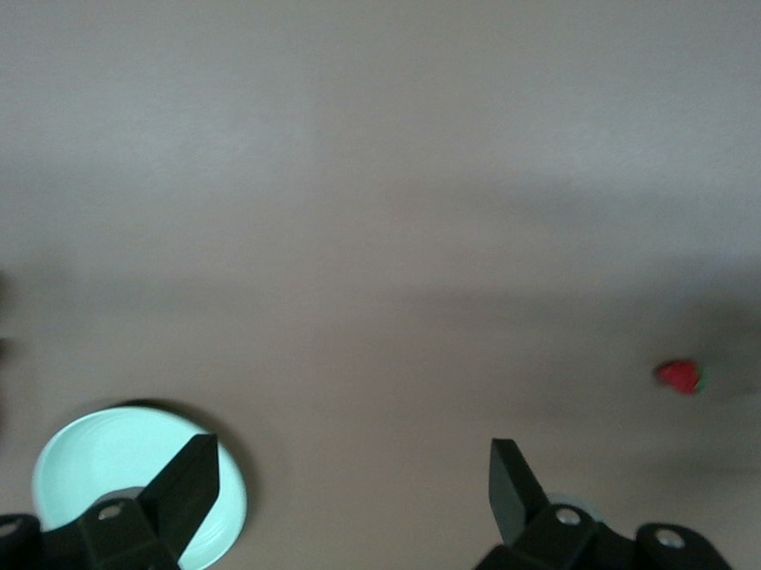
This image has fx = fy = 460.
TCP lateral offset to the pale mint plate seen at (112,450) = Left by 26.0 centimeters.
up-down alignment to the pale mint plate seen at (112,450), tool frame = Down by 12.2 centimeters.
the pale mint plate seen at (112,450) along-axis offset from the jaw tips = 27.9 centimeters.
